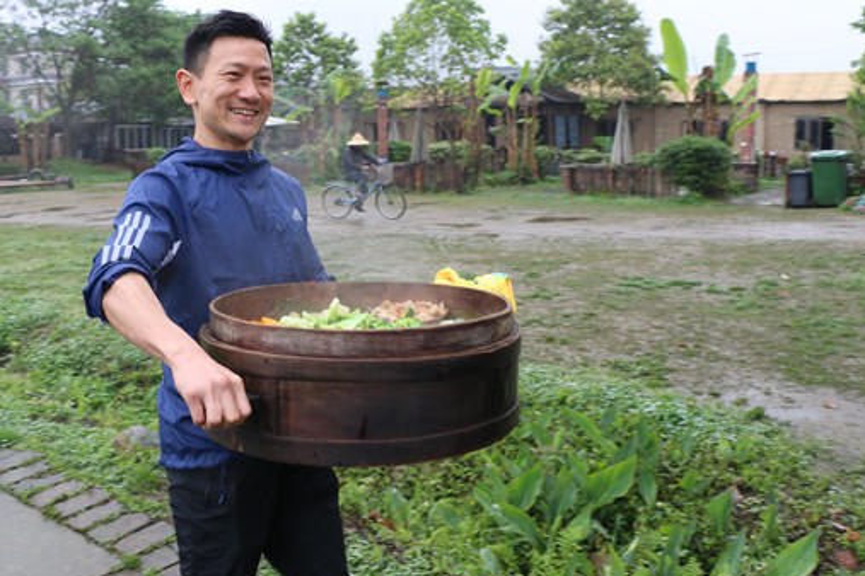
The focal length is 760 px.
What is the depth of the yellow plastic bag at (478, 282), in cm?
247.5
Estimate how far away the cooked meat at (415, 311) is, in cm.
207.6
